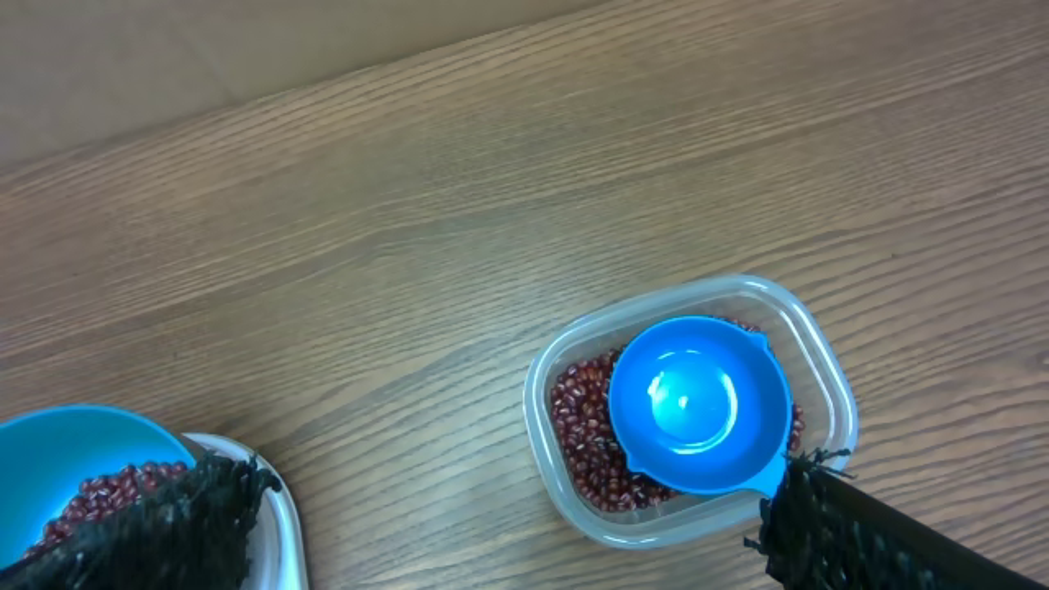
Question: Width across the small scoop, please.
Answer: 8.9 centimeters

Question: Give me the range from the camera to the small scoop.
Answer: 29.1 centimeters

